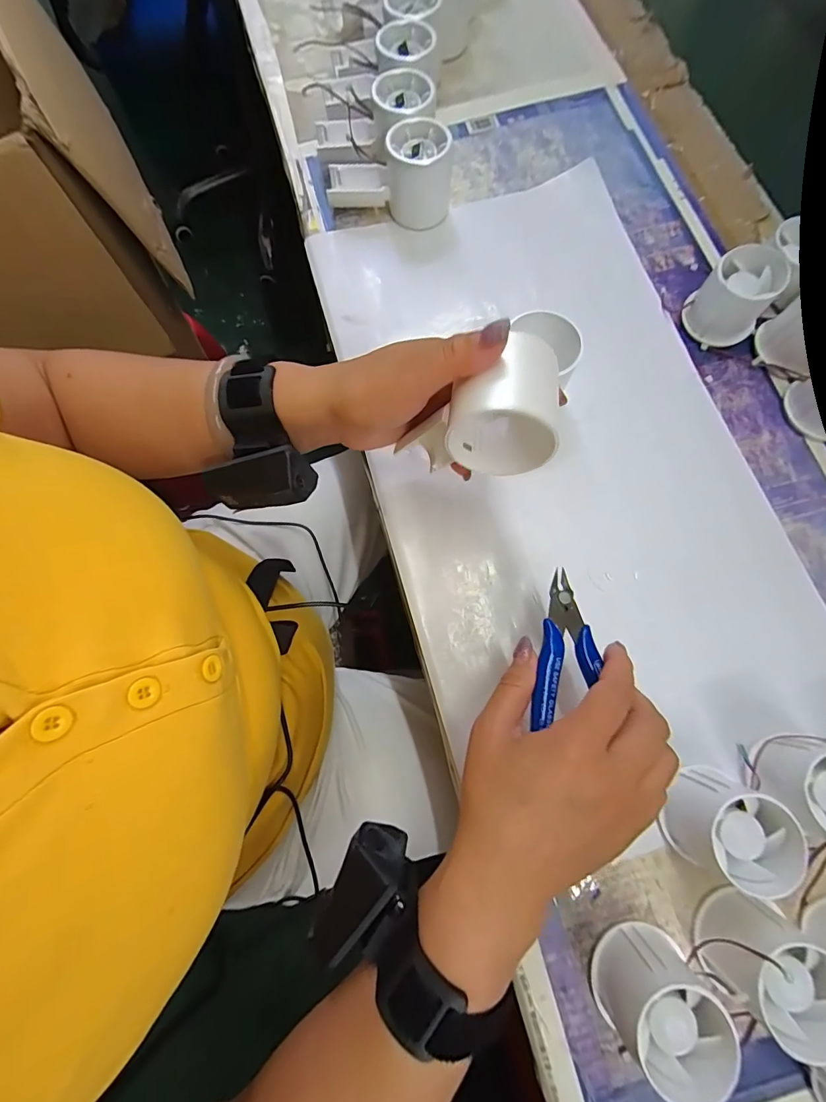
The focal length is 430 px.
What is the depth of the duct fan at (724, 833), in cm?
25.8
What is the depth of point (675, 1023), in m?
0.211
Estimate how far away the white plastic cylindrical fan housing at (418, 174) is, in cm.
39.5
